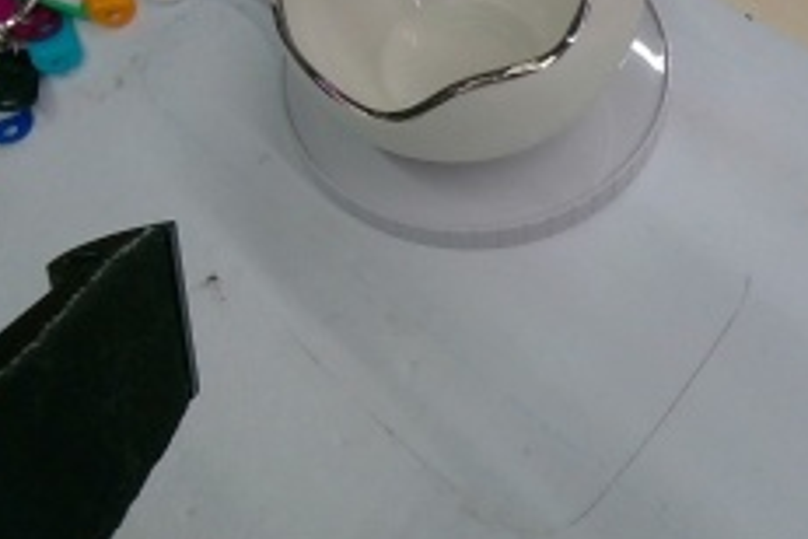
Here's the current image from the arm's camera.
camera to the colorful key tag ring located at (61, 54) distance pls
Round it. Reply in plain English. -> Estimated at 35 cm.
